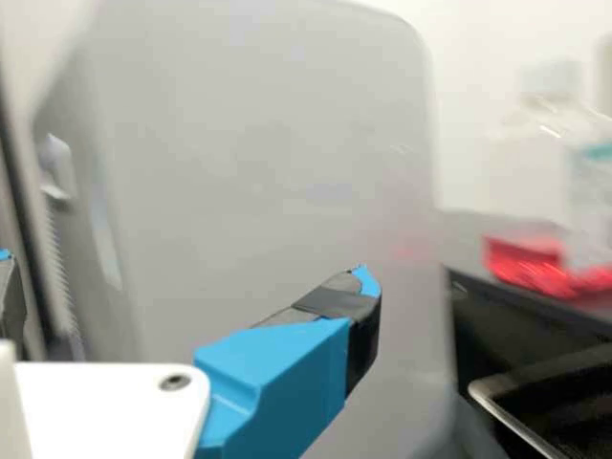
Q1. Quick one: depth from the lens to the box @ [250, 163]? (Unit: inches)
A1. About 10.2 inches from the camera.

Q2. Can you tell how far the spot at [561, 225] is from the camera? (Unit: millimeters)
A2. Its depth is about 285 millimeters.

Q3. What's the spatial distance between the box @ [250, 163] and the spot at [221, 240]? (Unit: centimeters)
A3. Close to 5.0 centimeters.

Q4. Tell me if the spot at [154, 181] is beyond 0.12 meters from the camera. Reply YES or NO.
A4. YES

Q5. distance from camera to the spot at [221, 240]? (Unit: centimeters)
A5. About 25.4 centimeters from the camera.

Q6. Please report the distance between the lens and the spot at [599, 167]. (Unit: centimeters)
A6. Its depth is about 28.6 centimeters.

